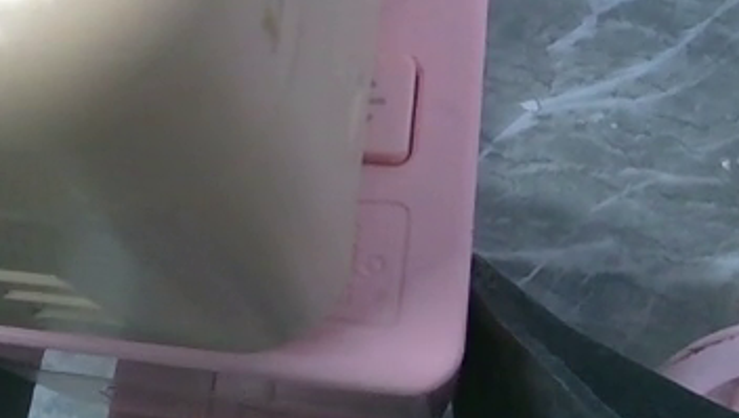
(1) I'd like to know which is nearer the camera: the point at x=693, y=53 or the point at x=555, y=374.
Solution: point at x=555, y=374
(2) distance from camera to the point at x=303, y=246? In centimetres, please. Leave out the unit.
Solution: 7.3
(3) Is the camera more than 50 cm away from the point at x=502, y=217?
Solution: Nope
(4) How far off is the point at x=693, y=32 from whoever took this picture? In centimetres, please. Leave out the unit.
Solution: 20.0
